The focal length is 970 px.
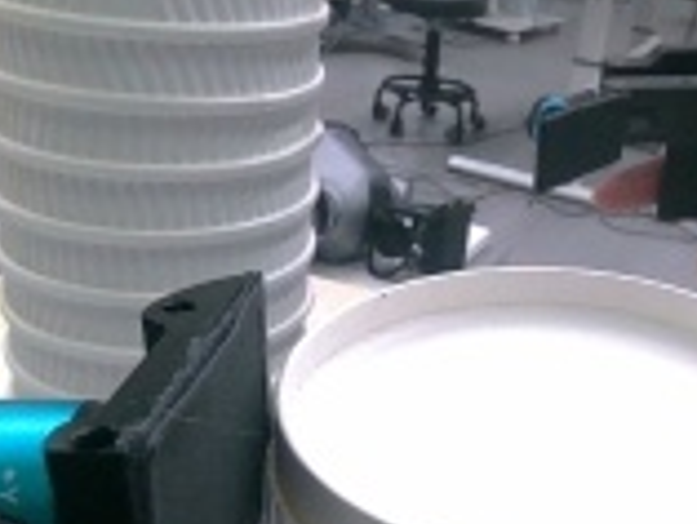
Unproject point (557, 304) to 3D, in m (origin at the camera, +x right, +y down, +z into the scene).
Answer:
(0.024, 0.005, 0.106)

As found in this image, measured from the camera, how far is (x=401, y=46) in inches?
168.98

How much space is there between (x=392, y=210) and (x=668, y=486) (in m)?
2.10

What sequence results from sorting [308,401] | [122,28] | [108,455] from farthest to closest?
[122,28]
[308,401]
[108,455]

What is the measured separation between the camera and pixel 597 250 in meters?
2.61

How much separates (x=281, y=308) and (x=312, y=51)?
0.204ft

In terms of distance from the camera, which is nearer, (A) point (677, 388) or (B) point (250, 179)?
(A) point (677, 388)

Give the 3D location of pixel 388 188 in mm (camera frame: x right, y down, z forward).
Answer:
(99, -164, 2236)

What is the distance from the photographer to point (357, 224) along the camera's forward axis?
85.17 inches

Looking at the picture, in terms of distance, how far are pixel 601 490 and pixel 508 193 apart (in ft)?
9.62

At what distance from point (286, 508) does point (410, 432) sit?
0.044ft

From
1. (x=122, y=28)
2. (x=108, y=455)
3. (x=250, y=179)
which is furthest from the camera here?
(x=250, y=179)

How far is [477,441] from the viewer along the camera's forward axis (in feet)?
0.28

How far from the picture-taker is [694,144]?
1.009 ft

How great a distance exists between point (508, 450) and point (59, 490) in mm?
38

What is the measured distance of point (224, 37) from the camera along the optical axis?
207 millimetres

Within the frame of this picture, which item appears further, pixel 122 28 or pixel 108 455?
pixel 122 28

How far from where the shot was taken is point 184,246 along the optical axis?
220 mm

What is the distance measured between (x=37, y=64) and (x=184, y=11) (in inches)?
1.28

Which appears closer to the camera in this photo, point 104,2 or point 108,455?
point 108,455

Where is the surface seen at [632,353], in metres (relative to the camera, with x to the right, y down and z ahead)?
(0.029, 0.009, 0.096)

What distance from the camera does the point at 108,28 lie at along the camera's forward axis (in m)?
0.20

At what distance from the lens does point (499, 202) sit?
2875 mm
